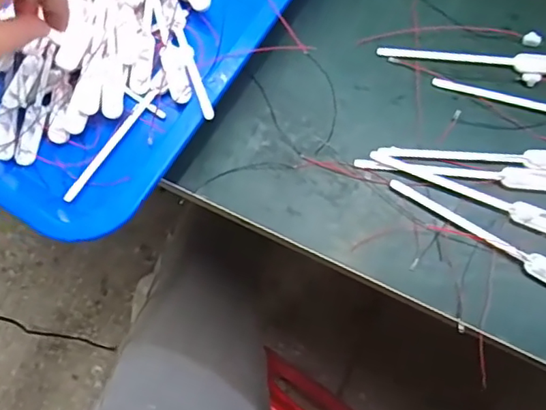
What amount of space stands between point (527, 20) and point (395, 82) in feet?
0.39

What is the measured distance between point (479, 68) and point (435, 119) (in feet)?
0.19

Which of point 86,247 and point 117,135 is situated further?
point 86,247

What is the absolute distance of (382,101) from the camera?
15.94 inches

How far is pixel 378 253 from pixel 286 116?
4.68 inches

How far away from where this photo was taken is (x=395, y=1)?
17.02 inches

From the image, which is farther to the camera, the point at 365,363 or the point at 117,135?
the point at 365,363

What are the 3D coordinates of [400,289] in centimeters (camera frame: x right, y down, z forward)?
(8.6, 5.7, 37.4)

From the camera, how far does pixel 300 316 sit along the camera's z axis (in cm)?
106.1

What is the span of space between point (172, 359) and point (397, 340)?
579 millimetres

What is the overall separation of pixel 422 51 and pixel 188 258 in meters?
0.36

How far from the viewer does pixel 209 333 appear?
0.57 meters

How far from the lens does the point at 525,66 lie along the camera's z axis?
41.3cm

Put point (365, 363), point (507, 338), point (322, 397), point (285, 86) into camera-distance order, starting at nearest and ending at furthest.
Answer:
point (507, 338) < point (285, 86) < point (322, 397) < point (365, 363)

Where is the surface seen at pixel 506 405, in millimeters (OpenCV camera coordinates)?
(400, 344, 964)

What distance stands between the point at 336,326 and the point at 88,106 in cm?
78.3

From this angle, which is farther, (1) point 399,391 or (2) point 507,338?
(1) point 399,391

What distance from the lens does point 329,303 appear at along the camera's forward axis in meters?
1.06

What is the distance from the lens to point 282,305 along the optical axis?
41.38 inches

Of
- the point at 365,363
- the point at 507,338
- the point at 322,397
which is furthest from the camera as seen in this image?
the point at 365,363

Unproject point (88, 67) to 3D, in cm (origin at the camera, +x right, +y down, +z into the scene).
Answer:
(-13.2, -9.8, 38.3)

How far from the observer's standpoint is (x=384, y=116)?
40.0 centimetres

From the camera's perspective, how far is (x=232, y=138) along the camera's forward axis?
0.40 meters
